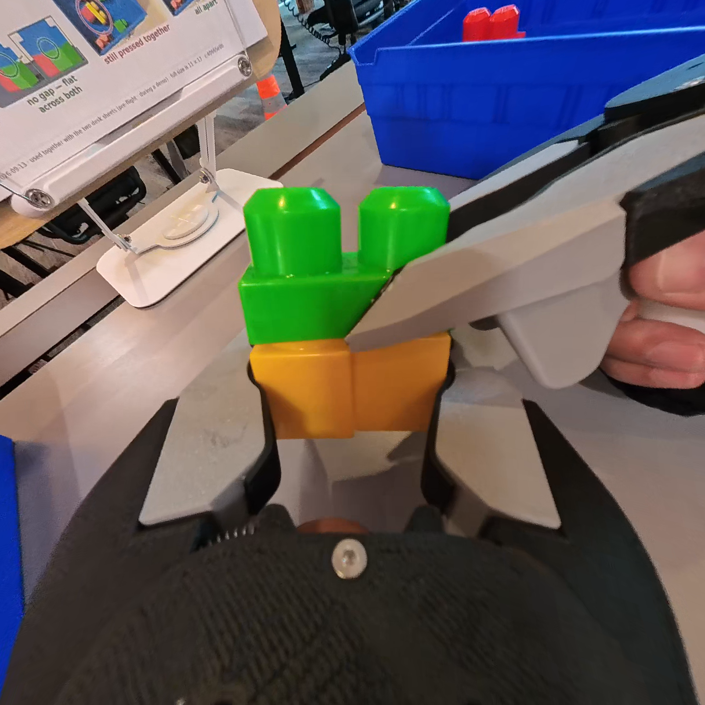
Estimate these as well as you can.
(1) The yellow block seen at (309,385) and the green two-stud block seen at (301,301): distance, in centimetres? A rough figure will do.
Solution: about 3 centimetres
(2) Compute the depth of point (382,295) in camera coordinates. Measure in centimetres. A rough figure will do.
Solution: about 8 centimetres
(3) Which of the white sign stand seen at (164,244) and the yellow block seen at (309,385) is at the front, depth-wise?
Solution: the yellow block
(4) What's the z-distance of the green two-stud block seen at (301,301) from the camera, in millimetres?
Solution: about 85 millimetres
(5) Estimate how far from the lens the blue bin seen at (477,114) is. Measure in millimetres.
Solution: about 239 millimetres
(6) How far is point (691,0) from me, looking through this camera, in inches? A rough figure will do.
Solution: about 10 inches
